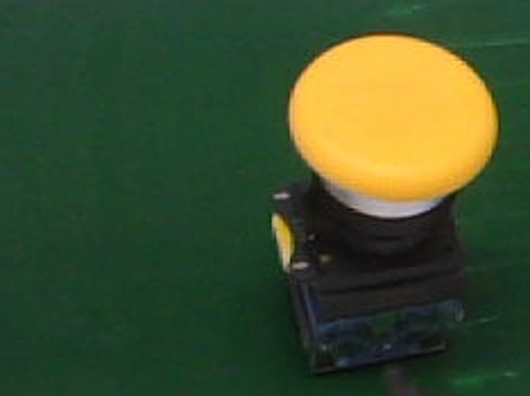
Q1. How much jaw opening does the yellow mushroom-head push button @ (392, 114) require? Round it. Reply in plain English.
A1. It's about 4 centimeters across.

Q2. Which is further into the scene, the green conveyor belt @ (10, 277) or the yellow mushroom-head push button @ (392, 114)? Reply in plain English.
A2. The green conveyor belt, it's more distant.

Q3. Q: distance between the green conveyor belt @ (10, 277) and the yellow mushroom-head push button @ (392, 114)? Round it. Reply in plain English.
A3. Straight line: 11 centimeters.

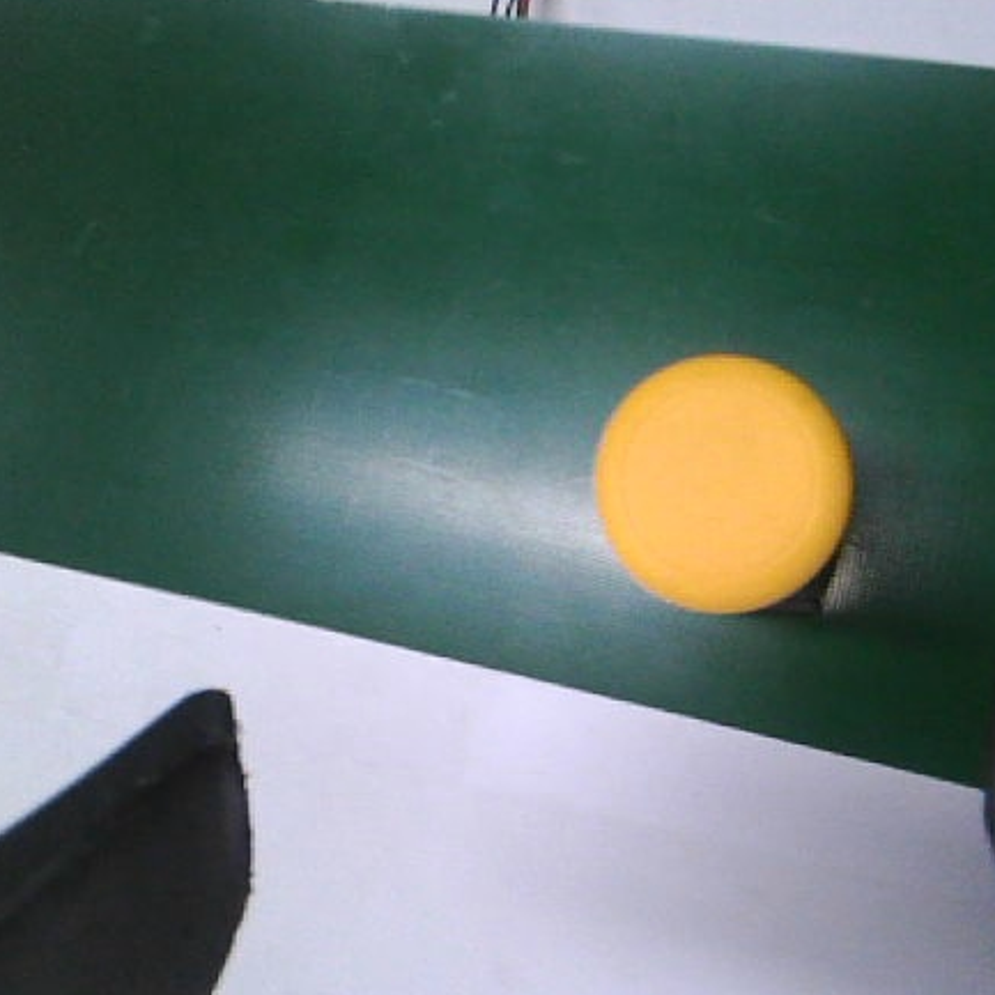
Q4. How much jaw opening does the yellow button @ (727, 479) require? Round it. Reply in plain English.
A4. It's about 3 centimeters across.

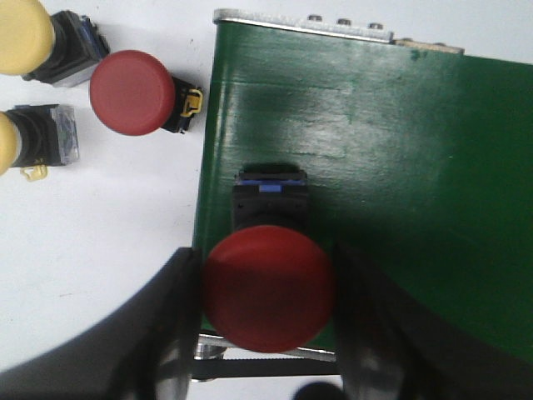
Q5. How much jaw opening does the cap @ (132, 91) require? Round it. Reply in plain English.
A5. It's about 4 centimeters across.

